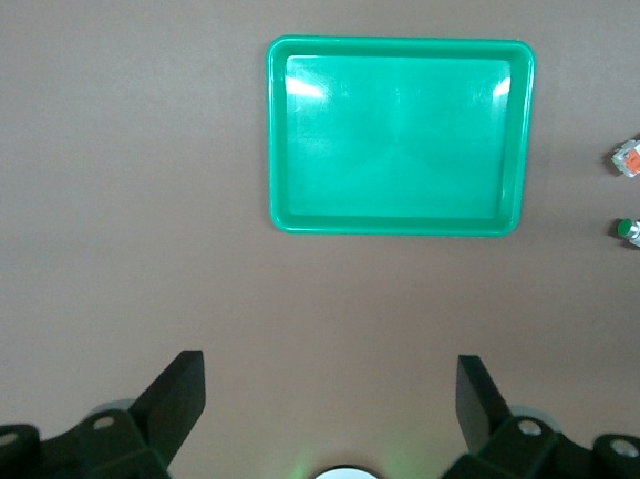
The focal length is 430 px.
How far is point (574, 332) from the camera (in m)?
0.652
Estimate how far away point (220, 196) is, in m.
0.595
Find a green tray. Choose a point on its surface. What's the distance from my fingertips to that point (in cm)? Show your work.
Where the fingertips would meet: pixel (330, 380), depth ≈ 16.4 cm
Green tray: pixel (400, 135), depth ≈ 57.7 cm
Ahead = object depth - fingertip depth = 57.7 - 16.4 = 41.3 cm
Right of the fingertips ≈ 6.7 cm
Down from the fingertips ≈ -17.4 cm
Straight-line distance = √(ahead² + right² + down²) = √(41.3² + 6.7² + (-17.4)²) = 45.3 cm
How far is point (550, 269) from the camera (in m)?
0.627
